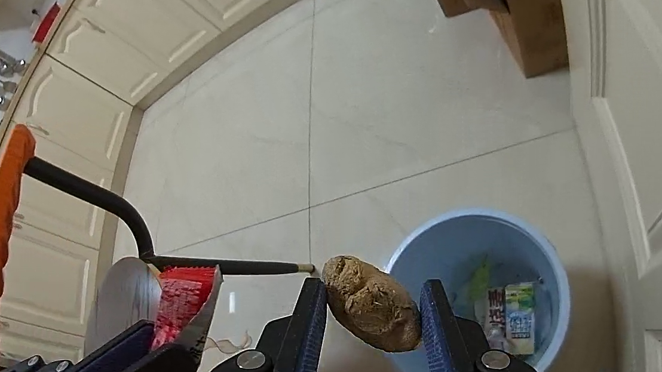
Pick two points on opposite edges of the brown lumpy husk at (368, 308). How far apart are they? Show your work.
Physical size ≈ 2.3 cm
Endpoints: (351, 332), (391, 276)
Size in pixels = √((391 − 351)² + (332 − 276)²) = 69 px
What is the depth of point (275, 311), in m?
0.85
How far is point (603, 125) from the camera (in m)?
0.39
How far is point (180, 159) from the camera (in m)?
1.31
